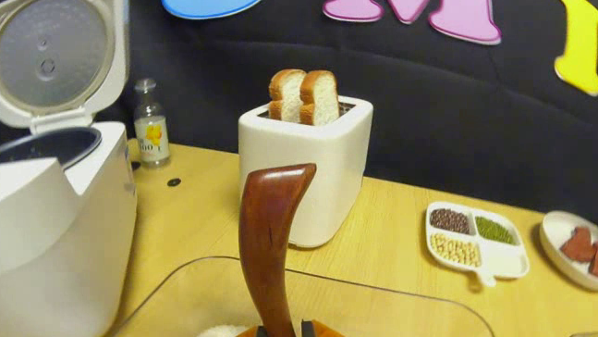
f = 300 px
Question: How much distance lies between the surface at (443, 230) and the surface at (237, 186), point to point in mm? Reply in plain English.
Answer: Best guess: 342 mm.

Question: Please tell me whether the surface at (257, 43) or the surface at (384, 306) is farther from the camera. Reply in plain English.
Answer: The surface at (257, 43), it's more distant.

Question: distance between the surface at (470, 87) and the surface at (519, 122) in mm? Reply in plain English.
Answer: About 146 mm.

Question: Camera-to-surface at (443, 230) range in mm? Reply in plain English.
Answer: About 383 mm from the camera.

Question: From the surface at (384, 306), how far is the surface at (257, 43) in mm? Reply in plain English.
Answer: Best guess: 585 mm.

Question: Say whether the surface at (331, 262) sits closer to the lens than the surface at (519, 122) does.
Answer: Yes.

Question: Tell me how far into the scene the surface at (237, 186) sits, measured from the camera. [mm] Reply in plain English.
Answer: I'd say 504 mm.

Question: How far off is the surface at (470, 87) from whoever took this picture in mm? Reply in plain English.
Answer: That's 513 mm.

